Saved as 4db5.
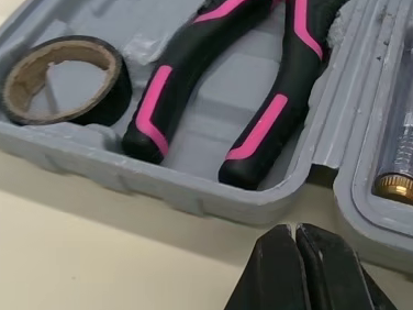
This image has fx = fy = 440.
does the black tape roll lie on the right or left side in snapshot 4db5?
Left

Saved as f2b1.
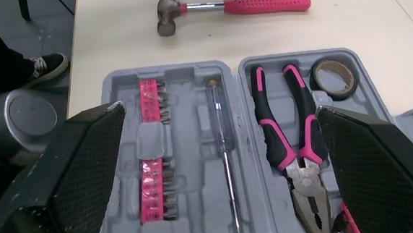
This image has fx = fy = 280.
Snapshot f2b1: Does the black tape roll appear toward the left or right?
Right

